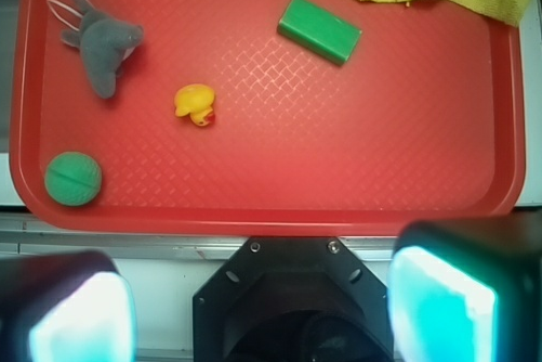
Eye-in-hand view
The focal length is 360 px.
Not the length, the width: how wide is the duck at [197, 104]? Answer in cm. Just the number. 2.8
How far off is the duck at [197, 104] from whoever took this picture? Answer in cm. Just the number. 25.8
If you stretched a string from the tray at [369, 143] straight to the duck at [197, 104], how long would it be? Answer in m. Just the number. 0.138
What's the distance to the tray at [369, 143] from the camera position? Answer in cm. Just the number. 28.6
